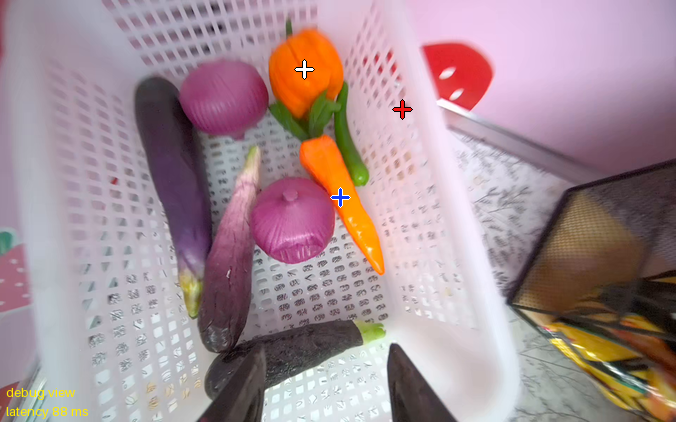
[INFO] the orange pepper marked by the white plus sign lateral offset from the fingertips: left 0.7 inches
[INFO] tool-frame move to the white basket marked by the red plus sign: right 2.4 inches, then up 3.1 inches, then forward 5.4 inches
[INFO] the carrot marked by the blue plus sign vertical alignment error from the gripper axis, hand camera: up 0.3 inches
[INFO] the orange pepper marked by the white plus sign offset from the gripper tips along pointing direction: 6.7 inches
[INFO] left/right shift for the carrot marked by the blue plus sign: right 0.5 inches
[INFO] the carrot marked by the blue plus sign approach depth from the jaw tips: 5.7 inches
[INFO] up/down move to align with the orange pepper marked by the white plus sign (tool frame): up 4.1 inches
